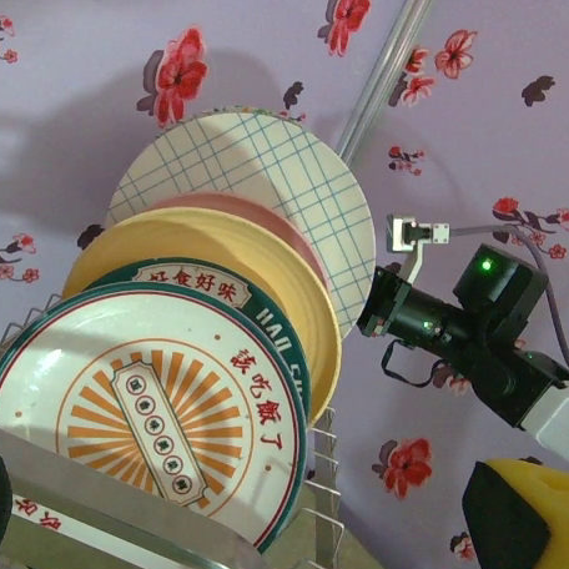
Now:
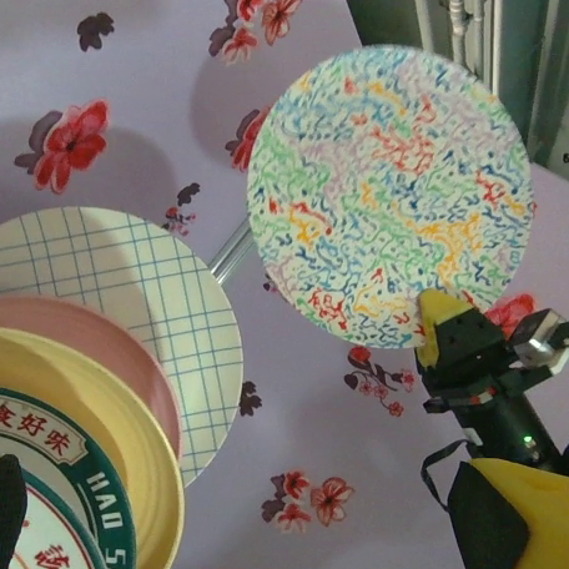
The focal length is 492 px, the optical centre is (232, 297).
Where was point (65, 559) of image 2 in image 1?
[252, 359]
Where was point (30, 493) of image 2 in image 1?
[215, 313]
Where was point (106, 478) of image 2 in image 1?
[270, 312]
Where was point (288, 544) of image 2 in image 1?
[464, 404]
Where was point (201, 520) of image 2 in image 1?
[375, 398]
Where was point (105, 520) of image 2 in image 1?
[277, 345]
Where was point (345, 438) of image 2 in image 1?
hidden
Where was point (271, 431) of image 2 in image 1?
hidden
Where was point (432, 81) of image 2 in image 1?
out of view
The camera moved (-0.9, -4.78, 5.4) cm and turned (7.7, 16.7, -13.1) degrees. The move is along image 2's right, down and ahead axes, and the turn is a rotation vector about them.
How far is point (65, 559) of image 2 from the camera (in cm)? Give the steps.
Same point in image 1: (252, 359)
Lens distortion: small
Without the rotation = (252, 359) rotated by (-7.7, -16.7, 13.1) degrees = (82, 417)
Shift in y = 417 - 559 = -142 px
Pixels from centre = 417 - 297 = 120 px
Depth = (focal length * move down - pixels from centre * move ahead) / shift = (492 * (-4.78) - 120 * 5.4) / (-142) = (-2351.76 - 648) / (-142) = -2999.76 / (-142) = 21.1 cm
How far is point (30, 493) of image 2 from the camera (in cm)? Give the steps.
Same point in image 1: (215, 313)
Lens distortion: small
Without the rotation = (215, 313) rotated by (-7.7, -16.7, 13.1) degrees = (54, 361)
Shift in y = 361 - 493 = -132 px
Pixels from centre = 361 - 297 = 64 px
Depth = (focal length * move down - pixels from centre * move ahead) / shift = (492 * (-4.78) - 64 * 5.4) / (-132) = (-2351.76 - 345.6) / (-132) = -2697.36 / (-132) = 20.4 cm
